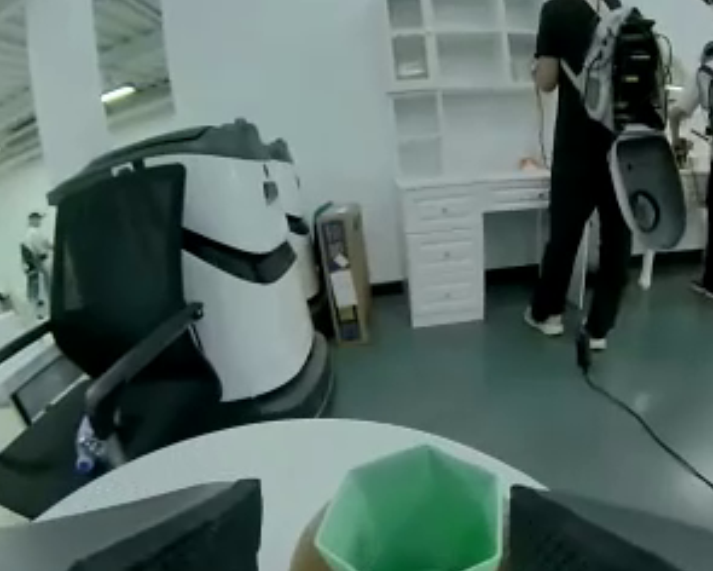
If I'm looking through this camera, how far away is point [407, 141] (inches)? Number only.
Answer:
76.1
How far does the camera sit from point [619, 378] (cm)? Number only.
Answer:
124.9
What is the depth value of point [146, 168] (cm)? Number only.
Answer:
85.5
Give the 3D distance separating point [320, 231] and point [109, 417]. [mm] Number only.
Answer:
1287
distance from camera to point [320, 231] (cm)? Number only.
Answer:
168.3
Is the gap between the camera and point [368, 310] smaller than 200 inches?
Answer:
Yes
